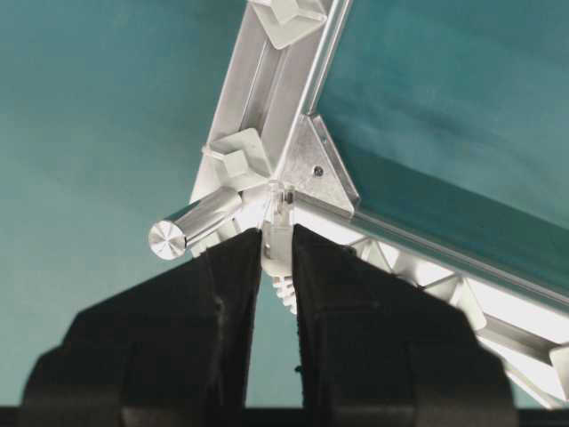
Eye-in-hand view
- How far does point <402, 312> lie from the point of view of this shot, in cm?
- 8.8 cm or so.
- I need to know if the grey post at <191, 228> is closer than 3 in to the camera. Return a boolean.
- False
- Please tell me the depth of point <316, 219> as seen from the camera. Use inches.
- The camera is 8.1 in from point <316, 219>.
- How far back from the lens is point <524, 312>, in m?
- Looks like 0.194 m.
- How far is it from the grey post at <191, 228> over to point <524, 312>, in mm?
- Roughly 114 mm.
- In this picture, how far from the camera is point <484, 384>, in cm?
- Depth: 7.1 cm.
